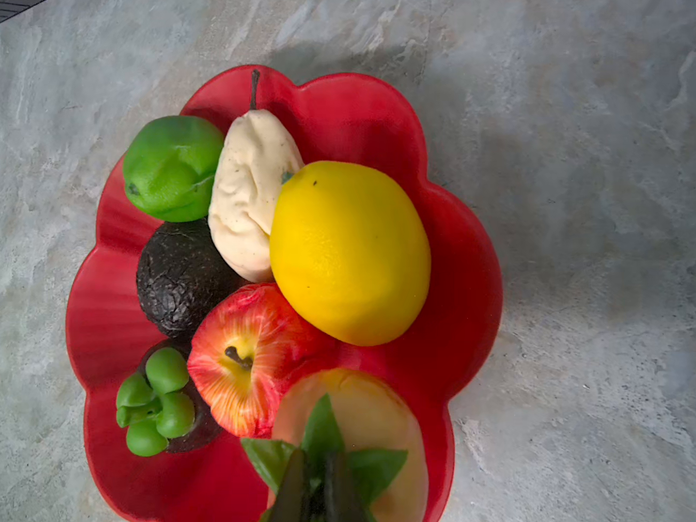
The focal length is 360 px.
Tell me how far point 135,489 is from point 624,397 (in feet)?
0.825

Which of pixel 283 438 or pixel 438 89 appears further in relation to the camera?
pixel 438 89

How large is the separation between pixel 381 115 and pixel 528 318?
118mm

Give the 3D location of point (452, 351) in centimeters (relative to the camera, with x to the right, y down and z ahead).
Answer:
(4.2, 3.5, 15.4)

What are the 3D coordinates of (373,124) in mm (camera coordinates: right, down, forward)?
(12, -63, 182)

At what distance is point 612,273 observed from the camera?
0.180 m

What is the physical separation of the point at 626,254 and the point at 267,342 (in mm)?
169

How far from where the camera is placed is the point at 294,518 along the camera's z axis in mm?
67

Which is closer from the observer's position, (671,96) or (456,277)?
(456,277)

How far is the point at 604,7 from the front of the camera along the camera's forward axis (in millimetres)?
199

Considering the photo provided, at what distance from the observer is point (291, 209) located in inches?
5.53

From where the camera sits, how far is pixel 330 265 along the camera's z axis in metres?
0.139

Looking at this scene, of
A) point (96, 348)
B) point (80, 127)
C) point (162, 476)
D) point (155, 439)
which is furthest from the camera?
point (80, 127)

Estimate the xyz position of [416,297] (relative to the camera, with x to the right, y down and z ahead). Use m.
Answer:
(0.028, 0.015, 0.156)

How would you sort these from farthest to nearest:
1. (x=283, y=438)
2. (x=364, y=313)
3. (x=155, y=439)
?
(x=155, y=439) > (x=364, y=313) > (x=283, y=438)

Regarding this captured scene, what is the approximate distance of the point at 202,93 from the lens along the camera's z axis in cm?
21.2

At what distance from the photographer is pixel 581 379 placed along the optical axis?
0.177m

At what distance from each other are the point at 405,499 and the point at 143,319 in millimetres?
210

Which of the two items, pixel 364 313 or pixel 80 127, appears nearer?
pixel 364 313

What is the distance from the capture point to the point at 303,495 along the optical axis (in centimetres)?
7.4

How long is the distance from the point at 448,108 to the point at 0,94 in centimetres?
50.0

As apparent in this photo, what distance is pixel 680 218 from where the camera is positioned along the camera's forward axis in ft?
0.576

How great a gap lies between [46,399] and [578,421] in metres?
0.384
